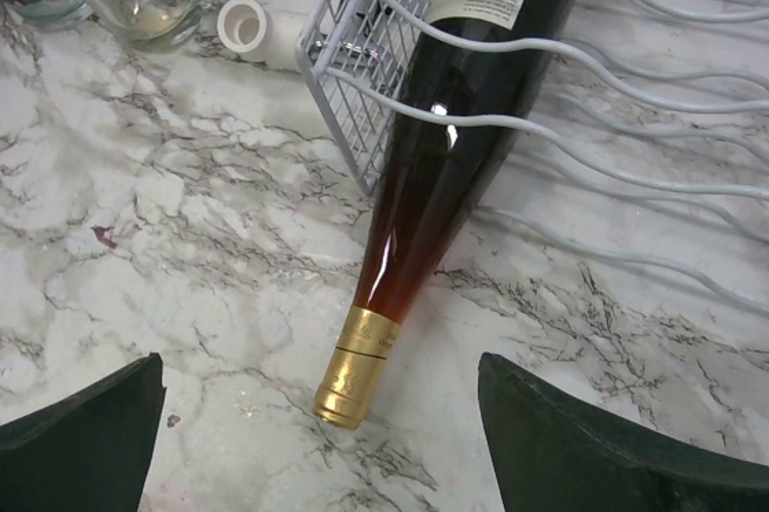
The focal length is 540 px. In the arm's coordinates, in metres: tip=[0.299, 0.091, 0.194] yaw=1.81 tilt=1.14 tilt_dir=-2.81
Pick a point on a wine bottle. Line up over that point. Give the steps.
Wine bottle: pixel (437, 175)
Going straight down, the gripper lands at: (394, 409)
Gap right in the image ≈ 0.035 m
Gap up in the image ≈ 0.114 m
Image right, in the arm's axes = (cos(yaw), sin(yaw)) = (cos(1.81), sin(1.81)) = (-0.237, 0.972)
Image up, in the arm's axes = (-sin(yaw), cos(yaw)) = (-0.972, -0.237)
Move = gap right × image right + gap up × image up = 0.035 × (-0.237, 0.972) + 0.114 × (-0.972, -0.237) = (-0.119, 0.007) m
Goal = tip + move = (0.299, 0.091) + (-0.119, 0.007) = (0.180, 0.098) m
Length of the move = √((-0.119)² + 0.007²) = 0.119 m
Lined up to begin with (within 0.02 m)? 0.119 ≥ 0.02, so no
